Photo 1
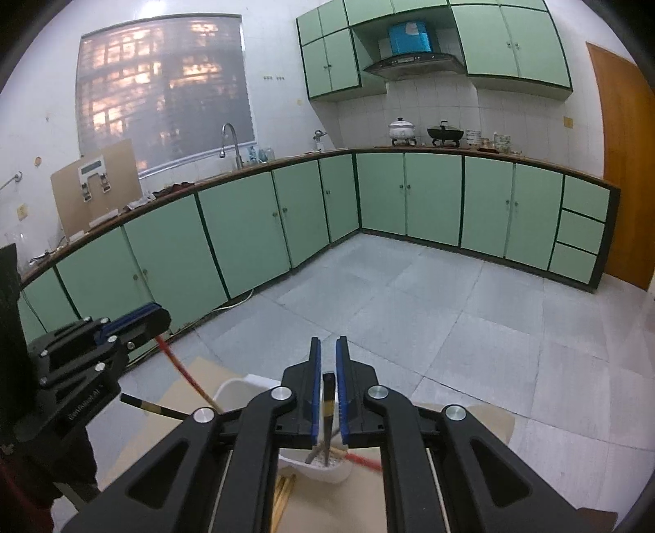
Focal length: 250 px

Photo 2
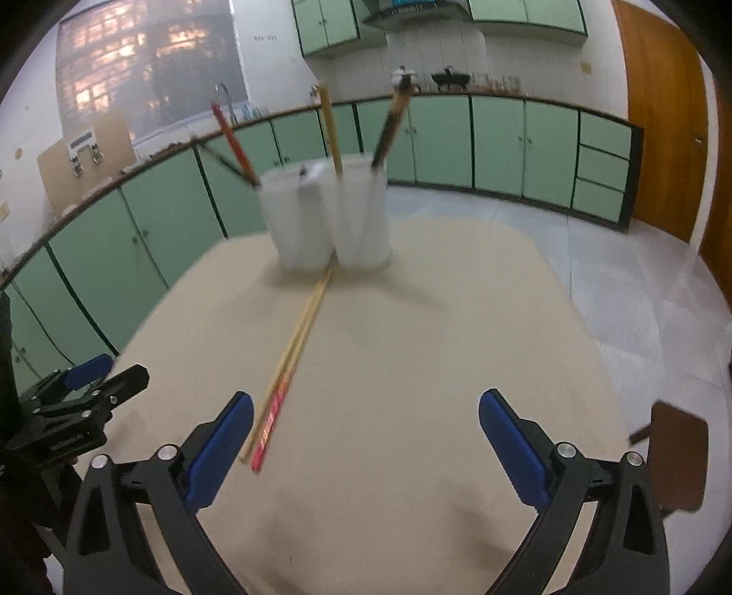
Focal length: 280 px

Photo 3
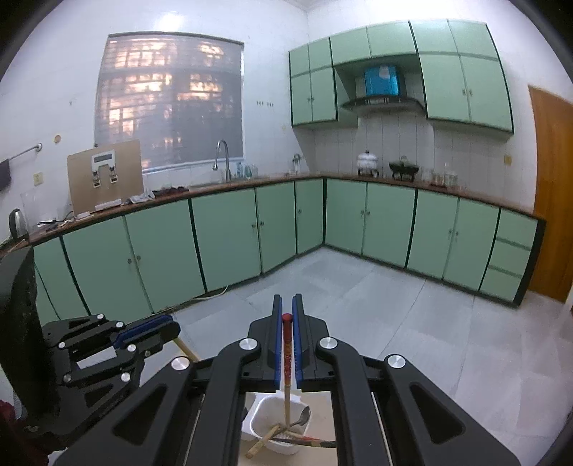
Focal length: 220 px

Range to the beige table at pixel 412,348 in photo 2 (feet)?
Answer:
0.8
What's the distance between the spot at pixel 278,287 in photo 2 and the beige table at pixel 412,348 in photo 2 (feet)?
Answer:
0.6
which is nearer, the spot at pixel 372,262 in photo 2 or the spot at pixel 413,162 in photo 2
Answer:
spot at pixel 372,262 in photo 2
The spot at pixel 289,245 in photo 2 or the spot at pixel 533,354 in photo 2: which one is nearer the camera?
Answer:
spot at pixel 533,354 in photo 2
